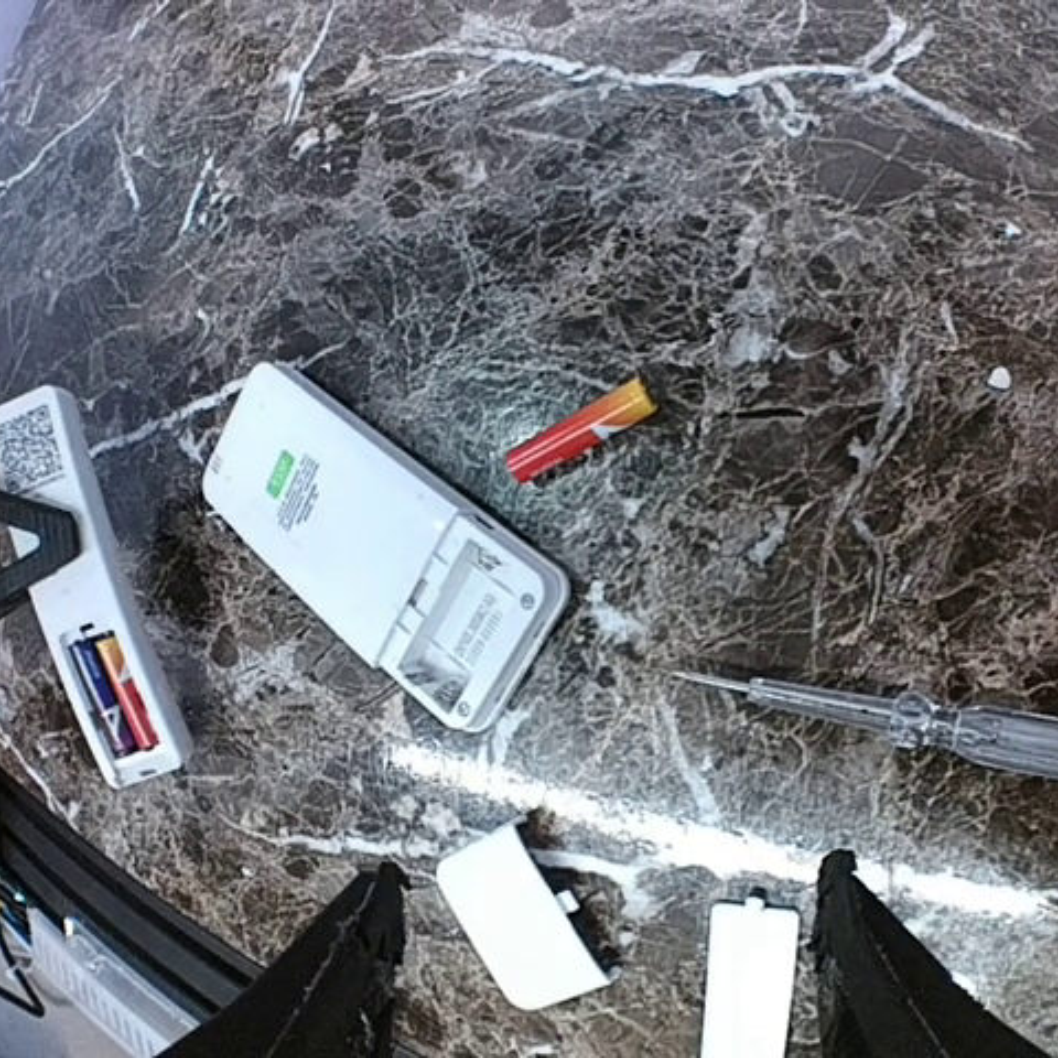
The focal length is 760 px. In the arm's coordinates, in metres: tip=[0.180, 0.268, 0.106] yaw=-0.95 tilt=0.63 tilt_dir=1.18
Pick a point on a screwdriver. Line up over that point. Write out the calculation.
Screwdriver: pixel (1030, 743)
Spot straight below the gripper: (746, 761)
Error right in the image ≈ 0.070 m
Error up in the image ≈ 0.007 m
Image right, in the arm's axes = (cos(yaw), sin(yaw)) = (cos(-0.95), sin(-0.95)) = (0.582, -0.813)
Image up, in the arm's axes = (-sin(yaw), cos(yaw)) = (0.813, 0.582)
Move = error right · image right + error up · image up = 0.070 · (0.582, -0.813) + 0.007 · (0.813, 0.582) = (0.046, -0.053) m
Goal = tip + move = (0.180, 0.268) + (0.046, -0.053) = (0.226, 0.215) m
Distance to move = √(0.046² + (-0.053)²) = 0.070 m
Lined up to begin with (within 0.02 m)? 0.070 ≥ 0.02, so no
